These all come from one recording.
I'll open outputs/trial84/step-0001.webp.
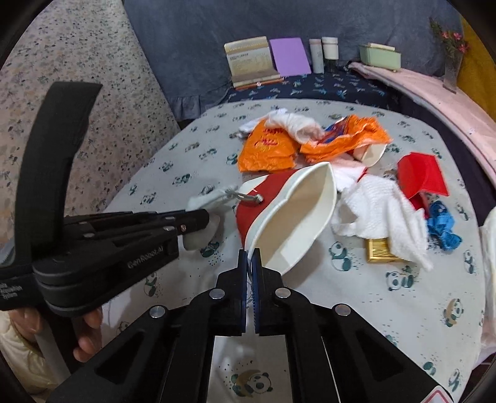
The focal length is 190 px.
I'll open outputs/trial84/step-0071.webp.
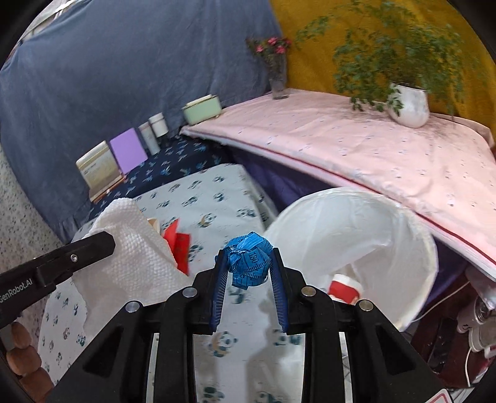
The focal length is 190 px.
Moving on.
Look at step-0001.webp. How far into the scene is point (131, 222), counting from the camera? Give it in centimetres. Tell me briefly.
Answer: That's 13.4 cm.
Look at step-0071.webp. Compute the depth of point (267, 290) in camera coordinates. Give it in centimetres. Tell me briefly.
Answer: That's 22.3 cm.
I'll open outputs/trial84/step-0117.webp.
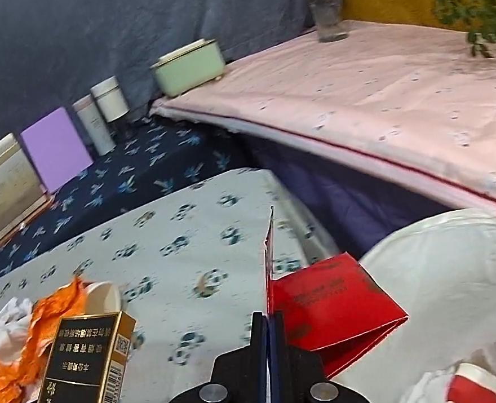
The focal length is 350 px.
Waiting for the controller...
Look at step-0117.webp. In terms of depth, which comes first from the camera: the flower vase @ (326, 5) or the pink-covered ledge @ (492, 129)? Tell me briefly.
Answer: The nearer one is the pink-covered ledge.
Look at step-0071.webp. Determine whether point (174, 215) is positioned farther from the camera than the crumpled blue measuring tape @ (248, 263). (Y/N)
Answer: Y.
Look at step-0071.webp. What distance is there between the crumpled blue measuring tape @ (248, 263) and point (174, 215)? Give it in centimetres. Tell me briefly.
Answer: Close to 32.6 cm.
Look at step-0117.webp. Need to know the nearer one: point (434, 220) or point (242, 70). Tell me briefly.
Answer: Should be point (434, 220).
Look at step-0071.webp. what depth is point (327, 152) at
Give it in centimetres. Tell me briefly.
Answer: About 36.6 cm from the camera.
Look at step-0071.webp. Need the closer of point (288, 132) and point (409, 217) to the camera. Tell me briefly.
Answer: Point (409, 217), it seems.
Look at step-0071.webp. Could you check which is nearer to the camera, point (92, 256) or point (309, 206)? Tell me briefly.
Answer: Point (92, 256) is closer.
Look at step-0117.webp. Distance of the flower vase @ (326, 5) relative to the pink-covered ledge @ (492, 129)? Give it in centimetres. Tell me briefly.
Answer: Just about 82.2 cm.
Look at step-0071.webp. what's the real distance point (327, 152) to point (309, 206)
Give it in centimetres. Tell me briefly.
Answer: It comes to 13.7 cm.
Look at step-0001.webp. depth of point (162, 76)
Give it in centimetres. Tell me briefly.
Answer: Its depth is about 67.9 cm.
